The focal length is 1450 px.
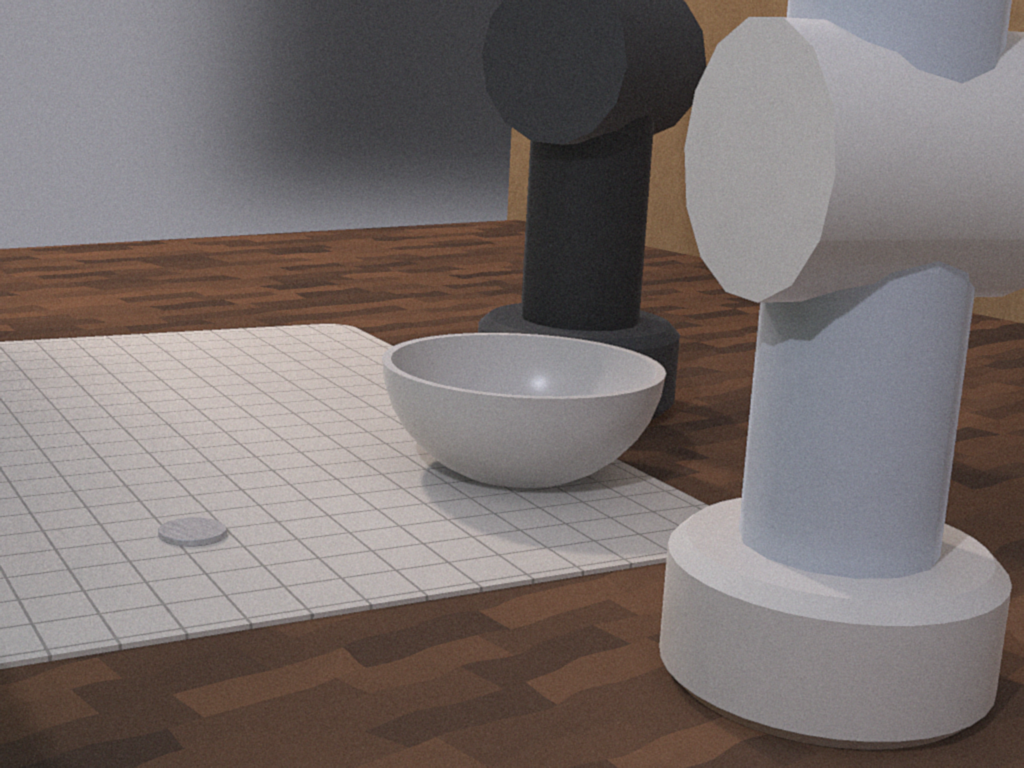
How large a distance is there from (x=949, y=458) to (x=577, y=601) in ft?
0.366

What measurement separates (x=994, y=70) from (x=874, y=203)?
4.3 centimetres

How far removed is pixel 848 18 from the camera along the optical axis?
0.986ft

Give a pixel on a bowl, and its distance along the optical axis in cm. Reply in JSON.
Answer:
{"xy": [521, 423], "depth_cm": 45.2}

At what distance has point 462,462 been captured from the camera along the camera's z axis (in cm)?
47.1

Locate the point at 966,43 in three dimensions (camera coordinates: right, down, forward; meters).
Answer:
(0.093, -0.070, 0.298)

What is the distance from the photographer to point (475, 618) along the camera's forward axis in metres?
0.379

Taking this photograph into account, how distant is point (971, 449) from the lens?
1.857 ft

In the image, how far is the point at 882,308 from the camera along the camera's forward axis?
30.9 centimetres

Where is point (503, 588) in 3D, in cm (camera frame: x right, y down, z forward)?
(-0.2, 5.6, 40.0)

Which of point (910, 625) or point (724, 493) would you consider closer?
point (910, 625)

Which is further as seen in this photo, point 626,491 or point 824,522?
point 626,491

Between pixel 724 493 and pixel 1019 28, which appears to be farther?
pixel 1019 28

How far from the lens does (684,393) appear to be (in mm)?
630

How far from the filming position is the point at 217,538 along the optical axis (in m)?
0.419

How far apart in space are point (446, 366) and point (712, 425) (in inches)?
4.64

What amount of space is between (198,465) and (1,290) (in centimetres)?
33.6

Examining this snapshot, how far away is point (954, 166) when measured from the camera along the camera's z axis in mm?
296
